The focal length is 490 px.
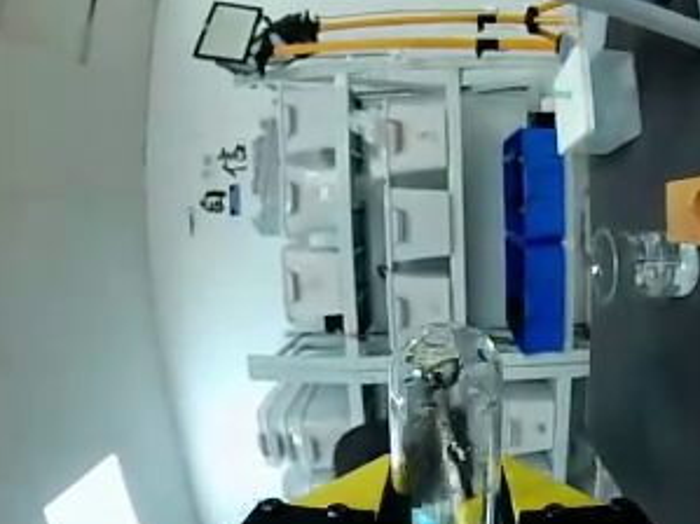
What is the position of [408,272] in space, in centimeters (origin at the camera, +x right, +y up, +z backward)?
(22.0, -3.9, -185.1)

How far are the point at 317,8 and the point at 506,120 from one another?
1.156 m

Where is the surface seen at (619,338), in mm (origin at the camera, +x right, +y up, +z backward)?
(336, -96, -551)

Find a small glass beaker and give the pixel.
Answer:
[640,270]

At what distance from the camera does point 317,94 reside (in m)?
1.863

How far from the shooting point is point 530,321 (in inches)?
67.26

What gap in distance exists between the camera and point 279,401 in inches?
84.25

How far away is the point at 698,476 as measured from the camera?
12.38 inches

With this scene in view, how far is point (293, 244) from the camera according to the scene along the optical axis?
200.1 centimetres

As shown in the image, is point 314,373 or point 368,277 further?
point 368,277

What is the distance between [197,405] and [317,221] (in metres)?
1.470

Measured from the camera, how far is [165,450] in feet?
8.734

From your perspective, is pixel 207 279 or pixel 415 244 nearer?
pixel 415 244

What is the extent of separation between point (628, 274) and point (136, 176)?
267.5 centimetres

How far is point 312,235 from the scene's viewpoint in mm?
1997

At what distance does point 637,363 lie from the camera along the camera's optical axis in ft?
1.580

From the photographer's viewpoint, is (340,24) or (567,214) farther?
(340,24)

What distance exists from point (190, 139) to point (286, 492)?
73.35 inches
